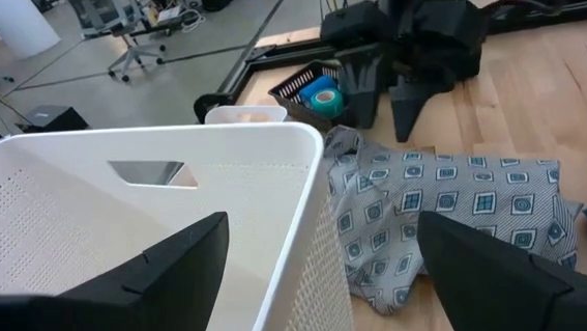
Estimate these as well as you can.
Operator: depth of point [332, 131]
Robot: 34.5 centimetres
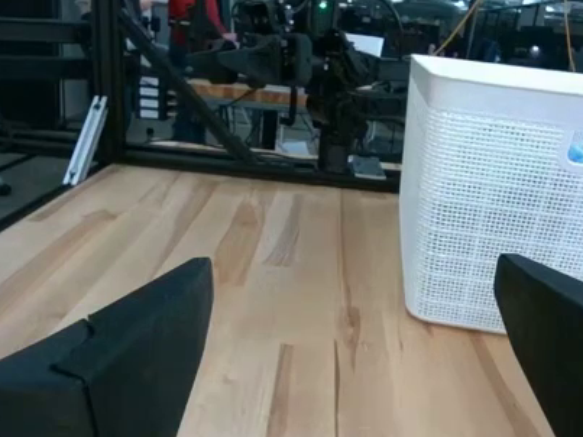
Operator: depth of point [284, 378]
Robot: 34.8 centimetres
